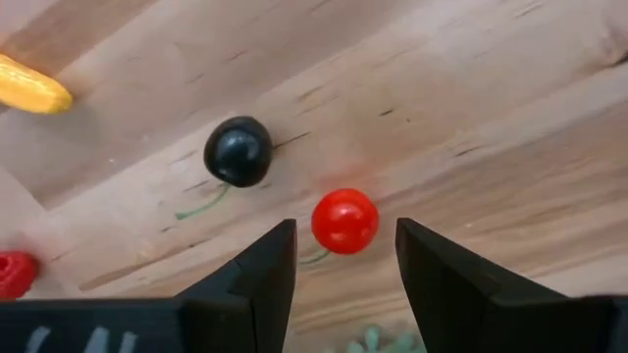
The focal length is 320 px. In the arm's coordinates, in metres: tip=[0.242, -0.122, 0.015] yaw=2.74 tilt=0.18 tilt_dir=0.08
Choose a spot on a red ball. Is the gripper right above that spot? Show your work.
Red ball: pixel (345, 216)
Spot straight below the gripper: (351, 219)
Error right in the image: about -0.002 m
Error up in the image: about 0.001 m
Image right, in the arm's axes = (cos(yaw), sin(yaw)) = (cos(2.74), sin(2.74)) = (-0.920, 0.391)
Image up, in the arm's axes = (-sin(yaw), cos(yaw)) = (-0.391, -0.920)
Move = error right * image right + error up * image up = -0.002 * (-0.920, 0.391) + 0.001 * (-0.391, -0.920) = (0.001, -0.002) m
Target = tip + move = (0.242, -0.122) + (0.001, -0.002) = (0.243, -0.124) m
Length of the move = sqrt(0.001^2 + (-0.002)^2) = 0.002 m
Lined up (within 0.02 m)? 0.002 < 0.02, so yes
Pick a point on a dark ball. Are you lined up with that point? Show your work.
Dark ball: pixel (238, 147)
Spot straight below the gripper: (351, 219)
Error right in the image: about -0.039 m
Error up in the image: about 0.026 m
Image right, in the arm's axes = (cos(yaw), sin(yaw)) = (cos(2.74), sin(2.74)) = (-0.920, 0.391)
Image up, in the arm's axes = (-sin(yaw), cos(yaw)) = (-0.391, -0.920)
Move = error right * image right + error up * image up = -0.039 * (-0.920, 0.391) + 0.026 * (-0.391, -0.920) = (0.026, -0.039) m
Target = tip + move = (0.242, -0.122) + (0.026, -0.039) = (0.268, -0.161) m
Length of the move = sqrt(0.026^2 + (-0.039)^2) = 0.047 m
Lined up (within 0.02 m)? 0.047 >= 0.02, so no
